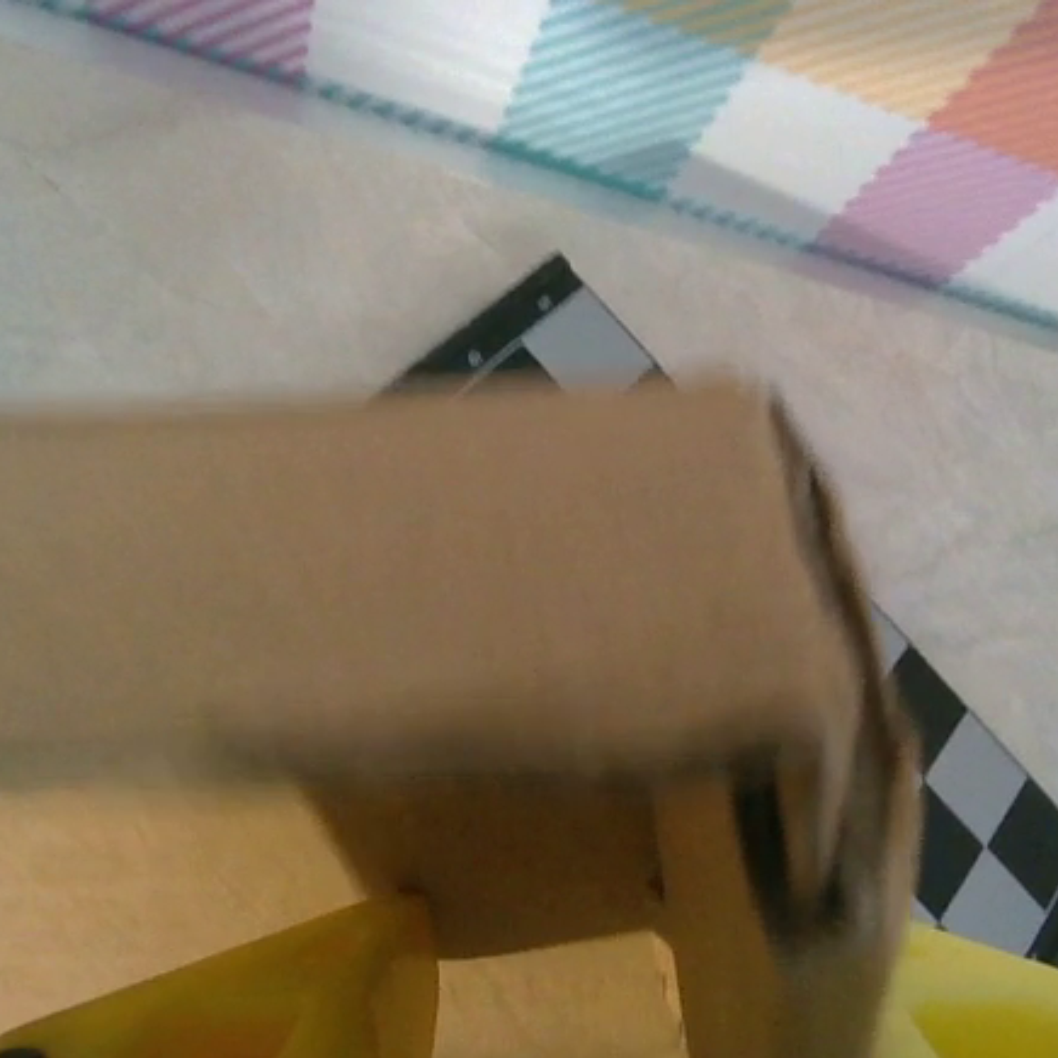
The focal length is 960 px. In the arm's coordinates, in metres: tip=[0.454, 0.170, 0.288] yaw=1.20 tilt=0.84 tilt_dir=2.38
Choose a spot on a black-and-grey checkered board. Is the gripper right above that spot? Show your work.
Black-and-grey checkered board: at (964, 787)
Where the gripper would land: (304, 903)
Error right in the picture ≈ 0.257 m
Error up in the picture ≈ 0.042 m
Picture right, in the arm's axes = (cos(yaw), sin(yaw)) = (cos(1.20), sin(1.20)) = (0.362, 0.932)
Picture up, in the arm's axes = (-sin(yaw), cos(yaw)) = (-0.932, 0.362)
Move = error right × picture right + error up × picture up = 0.257 × (0.362, 0.932) + 0.042 × (-0.932, 0.362) = (0.054, 0.255) m
Target = tip + move = (0.454, 0.170) + (0.054, 0.255) = (0.508, 0.425) m
Distance to move = √(0.054² + 0.255²) = 0.261 m
Lined up (within 0.02 m)? 0.261 ≥ 0.02, so no
